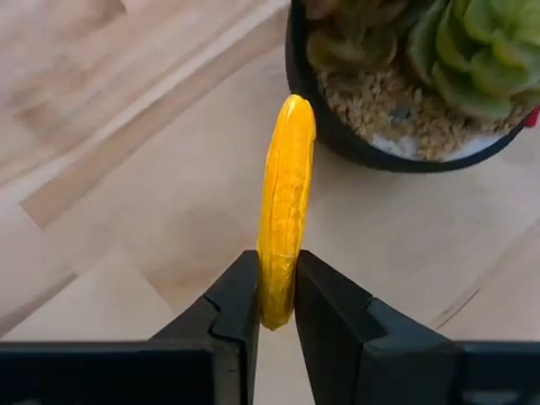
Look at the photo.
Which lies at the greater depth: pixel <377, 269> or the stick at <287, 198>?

Pixel <377, 269>.

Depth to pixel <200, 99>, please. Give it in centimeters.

18.0 cm.

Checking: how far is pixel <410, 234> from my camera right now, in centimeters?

19.6 cm.

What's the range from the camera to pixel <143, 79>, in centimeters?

17.6 cm.

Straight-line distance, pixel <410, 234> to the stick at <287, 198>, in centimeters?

12.0 cm.

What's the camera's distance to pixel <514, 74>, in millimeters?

118 mm.

